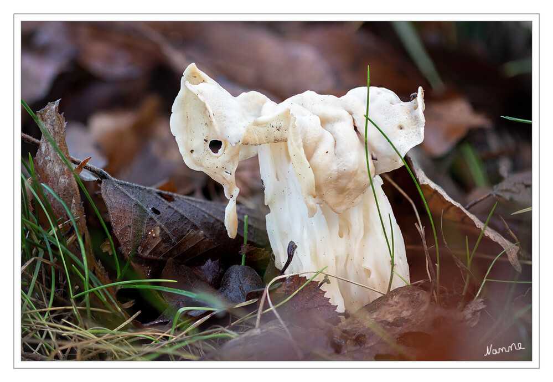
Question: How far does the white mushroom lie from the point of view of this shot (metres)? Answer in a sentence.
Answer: The photo places the white mushroom at a depth of 0.18 m.

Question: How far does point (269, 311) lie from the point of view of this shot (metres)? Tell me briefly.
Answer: The photo places point (269, 311) at a depth of 0.19 m.

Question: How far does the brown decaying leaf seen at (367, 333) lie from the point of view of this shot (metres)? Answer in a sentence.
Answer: The photo places the brown decaying leaf seen at (367, 333) at a depth of 0.18 m.

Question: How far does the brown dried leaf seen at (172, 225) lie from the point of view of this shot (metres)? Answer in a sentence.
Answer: The photo places the brown dried leaf seen at (172, 225) at a depth of 0.22 m.

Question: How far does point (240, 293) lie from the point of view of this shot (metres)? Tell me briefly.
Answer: The photo places point (240, 293) at a depth of 0.20 m.

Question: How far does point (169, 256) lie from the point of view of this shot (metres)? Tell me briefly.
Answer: The photo places point (169, 256) at a depth of 0.21 m.

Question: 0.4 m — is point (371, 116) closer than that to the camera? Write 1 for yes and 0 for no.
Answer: 1

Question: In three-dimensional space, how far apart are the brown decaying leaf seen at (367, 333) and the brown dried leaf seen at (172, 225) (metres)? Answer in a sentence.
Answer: Between the brown decaying leaf seen at (367, 333) and the brown dried leaf seen at (172, 225), the distance is 0.07 m.

